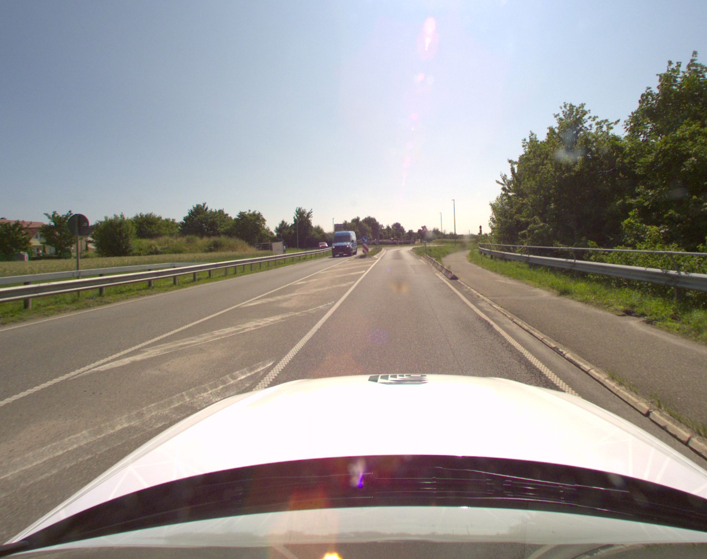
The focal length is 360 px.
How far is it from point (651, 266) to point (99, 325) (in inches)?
453

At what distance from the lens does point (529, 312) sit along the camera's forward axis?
6.70 metres

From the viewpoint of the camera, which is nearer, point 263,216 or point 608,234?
point 608,234

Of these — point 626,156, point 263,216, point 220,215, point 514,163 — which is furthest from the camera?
point 220,215

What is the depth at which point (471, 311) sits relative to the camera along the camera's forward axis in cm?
732

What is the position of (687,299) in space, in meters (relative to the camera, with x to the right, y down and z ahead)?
(6.78, 0.43, 6.59)

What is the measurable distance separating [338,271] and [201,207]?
64699mm

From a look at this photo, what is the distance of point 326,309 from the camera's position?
8.14 meters

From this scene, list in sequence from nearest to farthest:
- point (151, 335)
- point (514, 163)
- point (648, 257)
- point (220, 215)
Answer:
1. point (151, 335)
2. point (648, 257)
3. point (514, 163)
4. point (220, 215)

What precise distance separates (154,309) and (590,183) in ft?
55.3

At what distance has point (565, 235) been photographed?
1359cm

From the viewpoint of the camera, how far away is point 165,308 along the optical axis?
30.1 feet

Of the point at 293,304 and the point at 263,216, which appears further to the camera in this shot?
the point at 263,216

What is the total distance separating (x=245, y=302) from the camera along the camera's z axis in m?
9.67

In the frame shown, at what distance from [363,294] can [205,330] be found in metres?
4.50

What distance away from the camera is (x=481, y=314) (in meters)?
6.99

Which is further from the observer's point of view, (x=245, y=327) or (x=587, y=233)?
(x=587, y=233)

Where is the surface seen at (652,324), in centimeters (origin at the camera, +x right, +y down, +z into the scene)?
(499, 75, 553)

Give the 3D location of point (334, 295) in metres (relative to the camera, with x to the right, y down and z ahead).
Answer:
(-0.48, 0.40, 10.12)

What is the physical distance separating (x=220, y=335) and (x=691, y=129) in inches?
435

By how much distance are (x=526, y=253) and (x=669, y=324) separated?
1149 centimetres

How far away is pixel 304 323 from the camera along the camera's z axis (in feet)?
22.6

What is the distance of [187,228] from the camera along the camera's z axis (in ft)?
234
